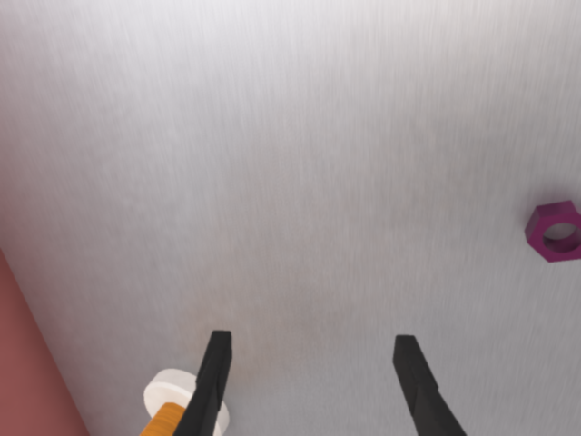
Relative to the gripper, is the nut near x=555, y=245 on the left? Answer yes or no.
No
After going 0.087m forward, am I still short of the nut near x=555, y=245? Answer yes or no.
No
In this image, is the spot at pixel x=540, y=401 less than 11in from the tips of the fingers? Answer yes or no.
Yes
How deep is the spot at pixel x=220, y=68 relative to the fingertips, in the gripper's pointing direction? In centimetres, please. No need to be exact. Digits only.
10
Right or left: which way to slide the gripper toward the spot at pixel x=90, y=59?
left
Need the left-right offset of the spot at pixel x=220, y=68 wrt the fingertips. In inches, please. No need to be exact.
left: 2
